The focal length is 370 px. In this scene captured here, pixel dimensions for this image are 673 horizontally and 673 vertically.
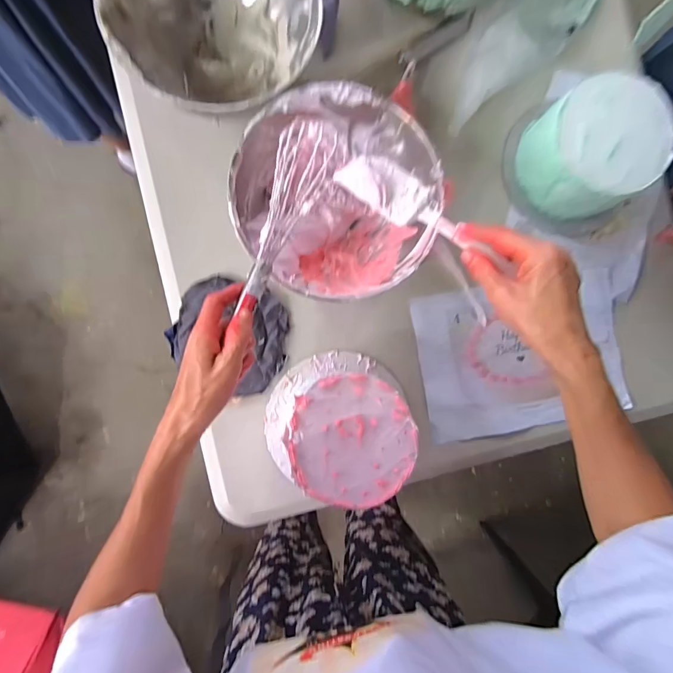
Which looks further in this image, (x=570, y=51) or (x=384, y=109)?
(x=570, y=51)

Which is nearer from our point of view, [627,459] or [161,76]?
[627,459]

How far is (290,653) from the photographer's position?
0.276m

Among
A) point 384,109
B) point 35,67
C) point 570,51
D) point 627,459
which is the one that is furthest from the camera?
point 35,67

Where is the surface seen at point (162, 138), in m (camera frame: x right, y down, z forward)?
(-0.225, -0.254, 0.467)

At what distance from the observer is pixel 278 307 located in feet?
1.595

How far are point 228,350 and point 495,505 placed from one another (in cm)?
127.6

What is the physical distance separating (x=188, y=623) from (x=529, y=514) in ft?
3.750

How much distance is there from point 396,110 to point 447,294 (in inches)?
9.16

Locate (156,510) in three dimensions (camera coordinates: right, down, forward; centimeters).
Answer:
(-14.7, 14.2, 28.4)

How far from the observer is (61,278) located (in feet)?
3.611

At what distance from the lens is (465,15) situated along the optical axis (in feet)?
1.733

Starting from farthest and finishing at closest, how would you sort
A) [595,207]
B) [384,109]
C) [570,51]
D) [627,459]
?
[570,51]
[595,207]
[384,109]
[627,459]

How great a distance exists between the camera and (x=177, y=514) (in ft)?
3.755

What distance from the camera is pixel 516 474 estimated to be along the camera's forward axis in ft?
4.073

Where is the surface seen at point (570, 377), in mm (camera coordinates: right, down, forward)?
(176, 32, 285)

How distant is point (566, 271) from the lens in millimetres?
290

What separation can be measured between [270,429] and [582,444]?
33.8cm

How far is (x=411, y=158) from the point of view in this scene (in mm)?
454

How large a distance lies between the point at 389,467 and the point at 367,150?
0.393 metres

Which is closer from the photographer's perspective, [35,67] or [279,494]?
[279,494]

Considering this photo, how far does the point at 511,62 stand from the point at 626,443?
0.485 metres

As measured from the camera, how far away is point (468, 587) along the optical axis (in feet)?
3.999
